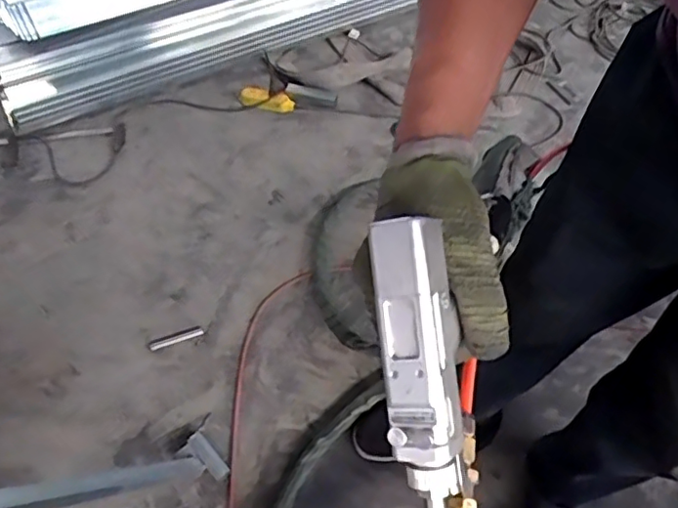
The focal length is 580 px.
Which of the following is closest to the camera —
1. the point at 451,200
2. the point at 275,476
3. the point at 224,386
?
the point at 451,200

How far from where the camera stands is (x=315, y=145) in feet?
5.681

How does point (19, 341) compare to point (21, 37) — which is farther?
point (21, 37)

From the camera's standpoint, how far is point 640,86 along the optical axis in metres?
0.578

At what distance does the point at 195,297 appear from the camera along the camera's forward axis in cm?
140.5

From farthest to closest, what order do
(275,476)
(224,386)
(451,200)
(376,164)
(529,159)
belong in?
(376,164), (224,386), (275,476), (529,159), (451,200)

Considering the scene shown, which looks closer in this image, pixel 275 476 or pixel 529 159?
pixel 529 159

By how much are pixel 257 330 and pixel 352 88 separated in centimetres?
89.1

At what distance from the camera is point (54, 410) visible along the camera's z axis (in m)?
1.229

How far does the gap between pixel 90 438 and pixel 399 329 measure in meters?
1.086

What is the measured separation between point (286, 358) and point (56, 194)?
786 millimetres

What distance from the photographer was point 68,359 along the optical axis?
4.233 ft

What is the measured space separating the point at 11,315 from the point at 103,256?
0.245m

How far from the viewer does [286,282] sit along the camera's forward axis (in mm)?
1439

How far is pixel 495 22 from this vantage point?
0.416 metres

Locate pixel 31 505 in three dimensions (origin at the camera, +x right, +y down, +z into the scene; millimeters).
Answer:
(-425, 348, 796)

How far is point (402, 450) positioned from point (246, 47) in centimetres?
174.4

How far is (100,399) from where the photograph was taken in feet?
4.098

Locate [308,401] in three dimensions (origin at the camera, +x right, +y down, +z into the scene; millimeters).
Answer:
(-68, 323, 1265)

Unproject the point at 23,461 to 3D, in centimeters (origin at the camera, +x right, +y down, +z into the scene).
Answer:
(-62.8, 41.4, 114.7)

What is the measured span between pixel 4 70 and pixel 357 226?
3.599ft

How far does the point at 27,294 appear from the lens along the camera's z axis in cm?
133.9

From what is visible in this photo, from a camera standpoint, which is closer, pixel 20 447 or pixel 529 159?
pixel 529 159
